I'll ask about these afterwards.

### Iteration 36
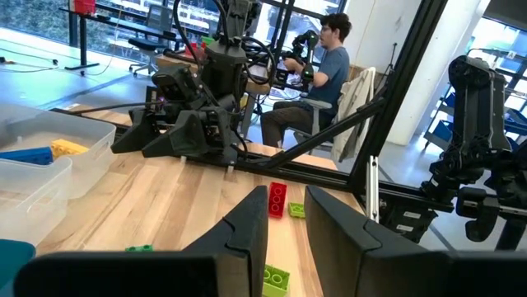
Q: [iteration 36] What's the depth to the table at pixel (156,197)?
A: 46.5 cm.

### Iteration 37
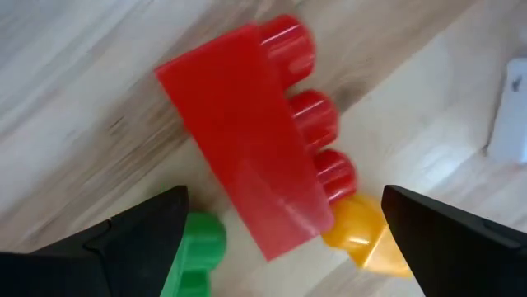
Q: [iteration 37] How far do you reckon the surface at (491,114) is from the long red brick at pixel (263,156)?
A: 16.1 cm.
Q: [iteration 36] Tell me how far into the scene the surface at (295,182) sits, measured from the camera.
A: 64.0 cm.
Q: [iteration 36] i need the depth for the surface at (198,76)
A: 39.2 cm.
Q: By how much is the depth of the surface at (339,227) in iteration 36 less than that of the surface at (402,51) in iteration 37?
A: 6.9 cm.
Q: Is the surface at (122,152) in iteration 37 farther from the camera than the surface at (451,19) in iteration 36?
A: No.
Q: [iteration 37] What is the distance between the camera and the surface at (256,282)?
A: 16.7 cm.
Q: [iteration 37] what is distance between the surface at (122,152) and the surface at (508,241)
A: 13.7 cm.
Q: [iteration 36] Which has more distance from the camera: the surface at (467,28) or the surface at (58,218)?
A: The surface at (467,28).
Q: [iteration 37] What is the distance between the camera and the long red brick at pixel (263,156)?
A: 10.5 cm.
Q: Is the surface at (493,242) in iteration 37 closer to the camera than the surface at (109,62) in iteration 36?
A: Yes.
